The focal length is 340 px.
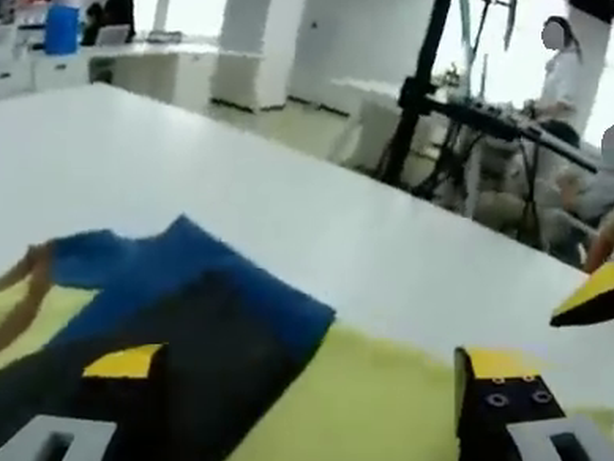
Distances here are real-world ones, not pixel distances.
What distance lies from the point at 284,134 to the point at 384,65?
2018 millimetres

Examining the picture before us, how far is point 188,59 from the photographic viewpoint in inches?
96.00

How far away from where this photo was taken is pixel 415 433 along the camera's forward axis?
149 millimetres

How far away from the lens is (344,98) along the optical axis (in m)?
4.551

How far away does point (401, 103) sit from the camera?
55.3cm

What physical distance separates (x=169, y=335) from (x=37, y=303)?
0.315ft

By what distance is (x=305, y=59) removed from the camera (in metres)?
4.569

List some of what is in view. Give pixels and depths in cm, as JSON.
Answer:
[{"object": "dark stand", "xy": [430, 62], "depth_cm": 52.6}, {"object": "white table", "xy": [106, 155], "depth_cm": 36.5}, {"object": "dark grey panel", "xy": [185, 344], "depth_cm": 17.0}]

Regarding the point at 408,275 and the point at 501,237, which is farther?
the point at 501,237

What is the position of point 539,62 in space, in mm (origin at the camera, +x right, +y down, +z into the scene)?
(2826, -1988, 2961)

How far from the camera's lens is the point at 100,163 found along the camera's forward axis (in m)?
0.344

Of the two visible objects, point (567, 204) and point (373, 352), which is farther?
point (567, 204)

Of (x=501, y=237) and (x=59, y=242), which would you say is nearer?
(x=59, y=242)

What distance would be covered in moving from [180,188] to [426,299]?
0.260 meters

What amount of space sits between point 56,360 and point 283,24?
447.1 cm

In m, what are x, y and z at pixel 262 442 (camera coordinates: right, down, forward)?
(-0.021, 0.101, 0.135)

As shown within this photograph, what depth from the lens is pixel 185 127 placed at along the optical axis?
0.511 m

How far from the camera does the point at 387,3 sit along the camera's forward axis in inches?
149.14
